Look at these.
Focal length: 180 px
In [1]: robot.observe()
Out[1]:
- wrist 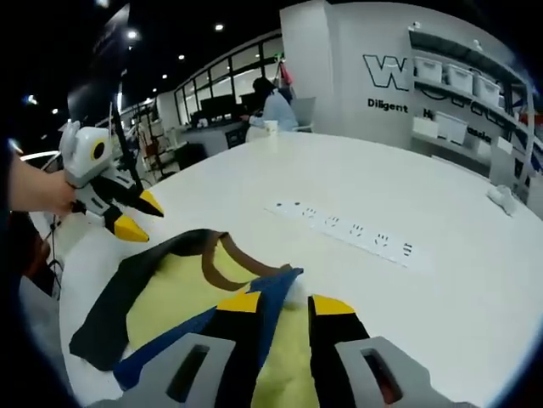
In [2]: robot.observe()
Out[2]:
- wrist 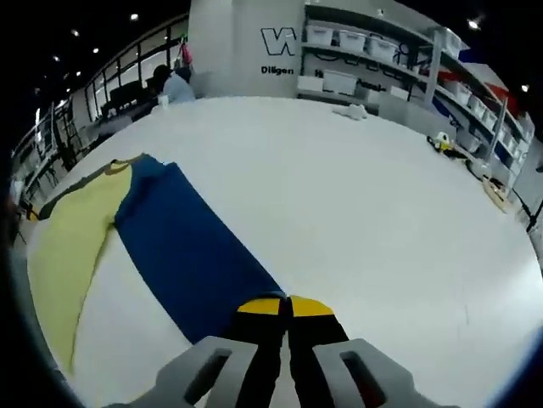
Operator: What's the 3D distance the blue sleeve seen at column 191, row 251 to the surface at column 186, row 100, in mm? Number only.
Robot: 2194
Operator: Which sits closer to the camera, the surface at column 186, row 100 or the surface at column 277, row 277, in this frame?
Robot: surface at column 277, row 277
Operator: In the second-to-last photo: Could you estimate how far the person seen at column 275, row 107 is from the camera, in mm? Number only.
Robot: 1655
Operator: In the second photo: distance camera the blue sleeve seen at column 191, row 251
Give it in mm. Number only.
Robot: 153
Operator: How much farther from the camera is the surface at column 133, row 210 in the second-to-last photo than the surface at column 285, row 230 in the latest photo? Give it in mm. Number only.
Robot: 198
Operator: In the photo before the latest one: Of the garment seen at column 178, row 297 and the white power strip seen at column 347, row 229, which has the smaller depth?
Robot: garment
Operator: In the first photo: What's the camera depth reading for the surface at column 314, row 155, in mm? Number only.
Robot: 543
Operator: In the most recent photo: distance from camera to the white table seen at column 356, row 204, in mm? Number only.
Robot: 228
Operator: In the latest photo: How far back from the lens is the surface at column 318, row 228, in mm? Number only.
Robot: 196
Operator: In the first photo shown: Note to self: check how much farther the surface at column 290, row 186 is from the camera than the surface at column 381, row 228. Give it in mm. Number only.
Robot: 132
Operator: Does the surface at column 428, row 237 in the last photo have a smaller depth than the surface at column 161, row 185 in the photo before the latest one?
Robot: yes
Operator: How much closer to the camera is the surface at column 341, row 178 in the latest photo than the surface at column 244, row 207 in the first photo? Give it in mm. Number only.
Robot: 60
